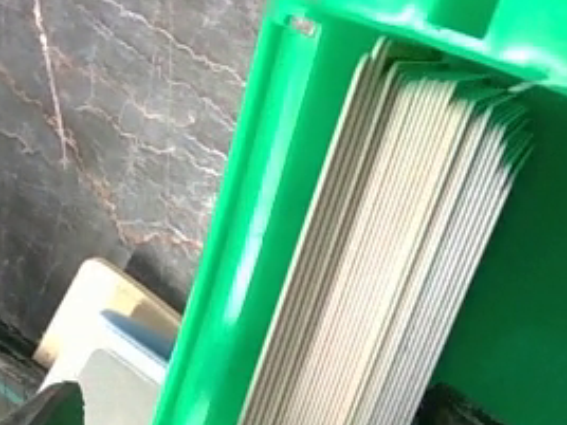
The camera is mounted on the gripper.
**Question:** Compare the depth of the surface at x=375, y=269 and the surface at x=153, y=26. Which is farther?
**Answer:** The surface at x=153, y=26.

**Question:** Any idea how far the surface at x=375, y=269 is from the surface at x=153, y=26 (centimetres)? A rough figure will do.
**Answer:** 12 cm.

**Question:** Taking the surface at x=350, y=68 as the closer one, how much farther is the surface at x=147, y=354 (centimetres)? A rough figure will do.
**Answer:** 9 cm.

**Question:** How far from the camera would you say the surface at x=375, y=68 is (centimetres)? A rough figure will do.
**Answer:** 12 cm.

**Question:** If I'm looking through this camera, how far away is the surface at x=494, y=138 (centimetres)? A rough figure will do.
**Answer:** 11 cm.

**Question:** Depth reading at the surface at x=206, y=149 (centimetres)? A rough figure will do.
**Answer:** 21 cm.

